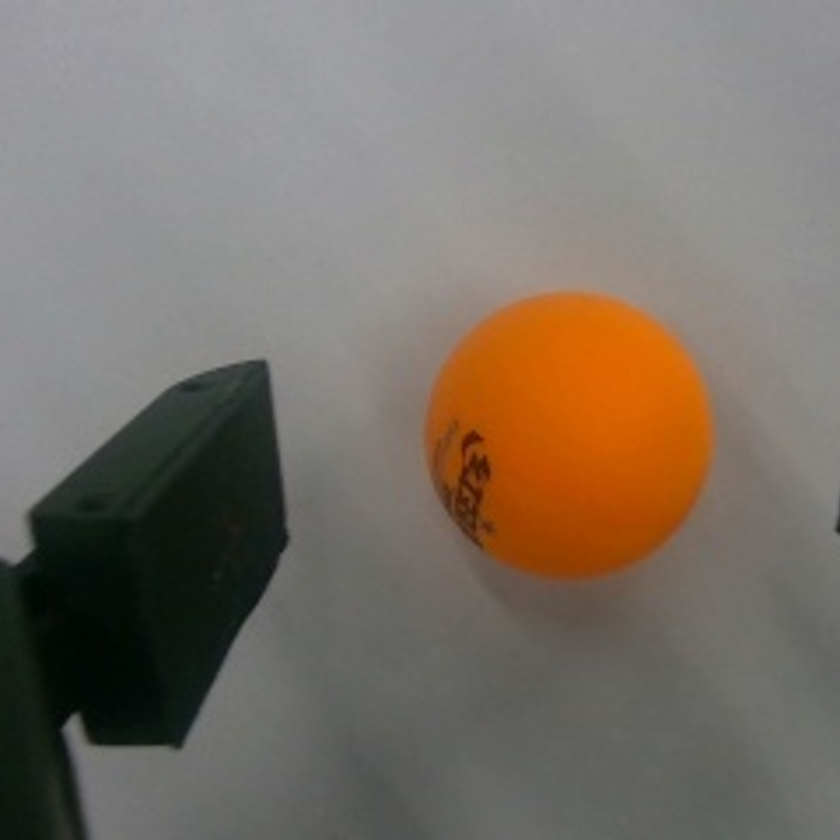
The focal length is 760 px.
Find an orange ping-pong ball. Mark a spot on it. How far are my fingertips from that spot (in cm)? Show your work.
Where the fingertips would meet: pixel (569, 464), depth ≈ 11.2 cm
Orange ping-pong ball: pixel (568, 432), depth ≈ 9.3 cm
Forward = object depth − fingertip depth = 9.3 − 11.2 = -1.9 cm
Right of the fingertips ≈ -0.2 cm
Down from the fingertips ≈ -0.5 cm
Total distance = √(forward² + right² + down²) = √((-1.9)² + (-0.2)² + (-0.5)²) = 2.0 cm
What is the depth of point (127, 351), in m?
0.13
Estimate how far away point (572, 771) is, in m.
0.13
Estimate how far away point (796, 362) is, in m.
0.13
